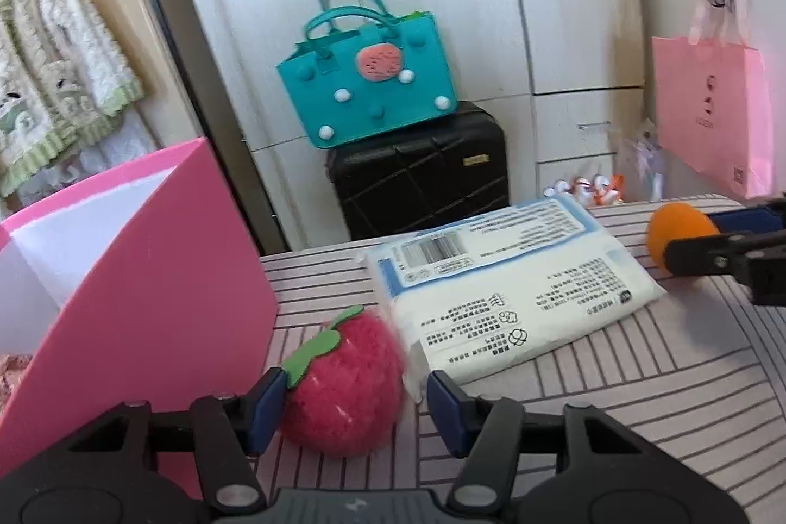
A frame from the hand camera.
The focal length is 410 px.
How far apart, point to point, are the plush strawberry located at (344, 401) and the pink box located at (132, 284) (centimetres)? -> The distance is about 8 cm.
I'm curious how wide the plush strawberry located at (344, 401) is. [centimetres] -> 4 cm, roughly.
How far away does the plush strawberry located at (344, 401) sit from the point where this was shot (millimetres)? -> Close to 136 mm.
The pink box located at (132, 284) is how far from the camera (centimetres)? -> 11 cm.
